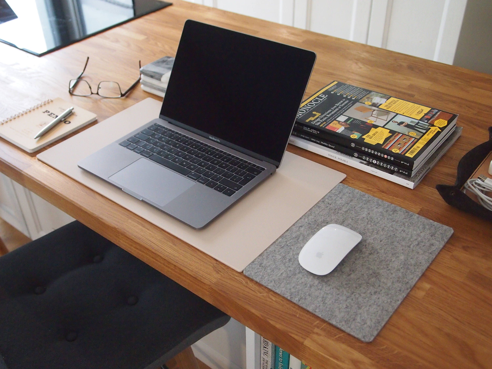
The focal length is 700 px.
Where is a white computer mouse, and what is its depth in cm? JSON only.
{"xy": [327, 248], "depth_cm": 106.7}
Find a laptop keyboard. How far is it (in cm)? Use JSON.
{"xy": [193, 158], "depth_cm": 124.7}
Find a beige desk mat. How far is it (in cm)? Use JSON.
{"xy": [236, 220], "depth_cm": 113.8}
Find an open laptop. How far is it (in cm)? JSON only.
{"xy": [212, 126], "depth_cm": 128.9}
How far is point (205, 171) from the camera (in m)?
1.22
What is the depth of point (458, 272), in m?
1.05
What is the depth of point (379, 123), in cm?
126.5
